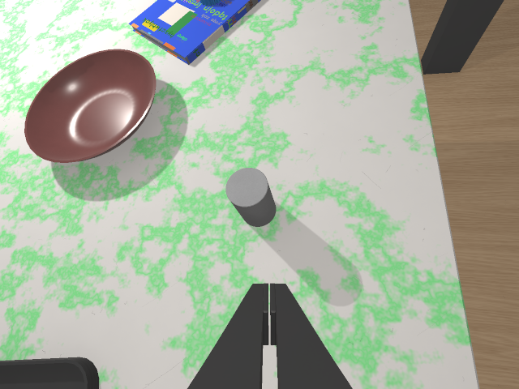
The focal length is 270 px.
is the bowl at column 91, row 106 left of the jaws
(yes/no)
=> Yes.
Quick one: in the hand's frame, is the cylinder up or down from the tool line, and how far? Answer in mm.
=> Up by 26 millimeters.
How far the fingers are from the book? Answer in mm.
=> Approximately 419 millimeters.
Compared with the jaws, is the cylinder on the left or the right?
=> Left.
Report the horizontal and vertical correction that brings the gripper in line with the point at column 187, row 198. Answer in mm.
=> Left by 89 millimeters and up by 10 millimeters.
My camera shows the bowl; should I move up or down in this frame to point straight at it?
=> Up.
